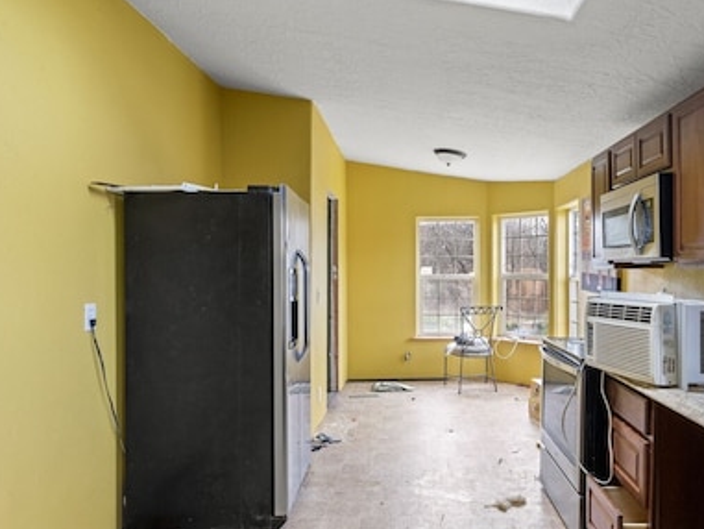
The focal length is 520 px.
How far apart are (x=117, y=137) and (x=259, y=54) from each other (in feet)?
3.30

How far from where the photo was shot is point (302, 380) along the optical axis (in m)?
3.04

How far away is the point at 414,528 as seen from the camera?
8.42ft

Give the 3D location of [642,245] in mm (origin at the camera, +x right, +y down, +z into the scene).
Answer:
(1406, -92, 2354)

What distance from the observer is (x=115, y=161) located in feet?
8.89

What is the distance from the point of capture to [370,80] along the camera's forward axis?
11.0 feet

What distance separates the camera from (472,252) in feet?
19.8

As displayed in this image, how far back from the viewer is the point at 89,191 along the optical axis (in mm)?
2496

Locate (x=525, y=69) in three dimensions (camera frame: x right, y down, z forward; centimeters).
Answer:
(94, -104, 271)

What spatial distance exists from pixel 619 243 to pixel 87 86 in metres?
2.68

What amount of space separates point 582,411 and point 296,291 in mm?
1587

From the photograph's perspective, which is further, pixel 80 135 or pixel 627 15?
pixel 80 135

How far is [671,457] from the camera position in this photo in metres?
1.77

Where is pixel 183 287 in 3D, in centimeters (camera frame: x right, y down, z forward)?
(-81, 12, 270)

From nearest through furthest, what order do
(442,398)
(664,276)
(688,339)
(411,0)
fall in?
1. (688,339)
2. (411,0)
3. (664,276)
4. (442,398)

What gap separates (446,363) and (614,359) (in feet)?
13.0

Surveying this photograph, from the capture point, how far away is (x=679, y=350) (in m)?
1.79

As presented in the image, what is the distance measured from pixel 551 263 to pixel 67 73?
4.68m

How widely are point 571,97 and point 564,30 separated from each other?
837mm

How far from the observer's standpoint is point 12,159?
2.05 metres

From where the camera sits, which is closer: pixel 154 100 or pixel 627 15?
pixel 627 15

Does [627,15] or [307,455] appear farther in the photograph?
[307,455]

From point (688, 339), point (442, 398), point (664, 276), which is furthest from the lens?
point (442, 398)
